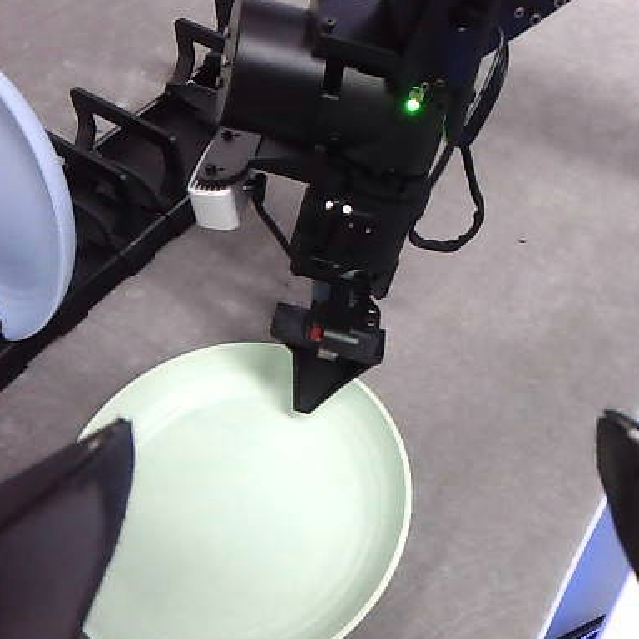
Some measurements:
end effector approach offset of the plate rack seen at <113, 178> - 40.4 cm
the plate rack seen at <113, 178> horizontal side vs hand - Left
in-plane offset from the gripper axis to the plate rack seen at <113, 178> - Left by 17.3 cm, down by 4.0 cm
